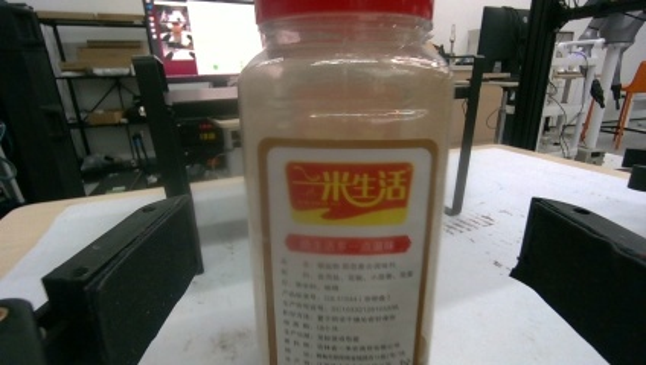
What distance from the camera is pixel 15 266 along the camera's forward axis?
309mm

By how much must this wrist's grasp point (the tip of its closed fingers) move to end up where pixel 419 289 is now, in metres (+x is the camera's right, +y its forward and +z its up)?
(0.024, 0.003, -0.030)

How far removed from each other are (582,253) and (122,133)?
3.209 m

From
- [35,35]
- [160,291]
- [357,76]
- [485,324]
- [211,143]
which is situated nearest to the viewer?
[160,291]

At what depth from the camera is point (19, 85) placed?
1750 mm

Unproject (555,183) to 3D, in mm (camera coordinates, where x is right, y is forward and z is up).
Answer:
(354, 502, 0)

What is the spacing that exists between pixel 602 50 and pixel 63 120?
3809mm

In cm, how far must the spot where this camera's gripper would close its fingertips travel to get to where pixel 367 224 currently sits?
1.2

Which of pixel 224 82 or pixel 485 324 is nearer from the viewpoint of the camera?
pixel 485 324

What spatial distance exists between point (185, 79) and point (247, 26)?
39.2 centimetres

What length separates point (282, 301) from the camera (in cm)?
11.7

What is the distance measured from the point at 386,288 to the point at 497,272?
22.3cm

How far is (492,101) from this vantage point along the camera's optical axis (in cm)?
221.7

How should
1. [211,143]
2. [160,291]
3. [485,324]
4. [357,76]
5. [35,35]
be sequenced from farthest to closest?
[211,143] > [35,35] > [485,324] > [357,76] > [160,291]

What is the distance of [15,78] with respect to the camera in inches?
68.41

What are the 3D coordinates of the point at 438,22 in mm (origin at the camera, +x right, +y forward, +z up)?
(1167, 3356, 1646)

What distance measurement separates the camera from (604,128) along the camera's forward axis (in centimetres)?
344.3

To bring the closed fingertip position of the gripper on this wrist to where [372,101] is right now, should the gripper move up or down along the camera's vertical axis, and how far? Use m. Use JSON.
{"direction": "up", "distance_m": 0.031}

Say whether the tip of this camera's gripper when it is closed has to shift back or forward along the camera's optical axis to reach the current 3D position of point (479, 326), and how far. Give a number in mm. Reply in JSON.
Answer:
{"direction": "forward", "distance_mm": 116}

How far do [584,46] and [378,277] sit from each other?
316.7 cm

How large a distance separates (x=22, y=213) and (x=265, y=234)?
520mm

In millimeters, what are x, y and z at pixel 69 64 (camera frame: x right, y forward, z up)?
(-1909, 2462, 891)

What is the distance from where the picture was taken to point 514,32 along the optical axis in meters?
1.927

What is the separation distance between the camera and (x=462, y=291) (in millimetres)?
266

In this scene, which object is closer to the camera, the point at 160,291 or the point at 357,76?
the point at 160,291

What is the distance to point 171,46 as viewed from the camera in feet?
4.717

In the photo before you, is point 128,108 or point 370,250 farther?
point 128,108
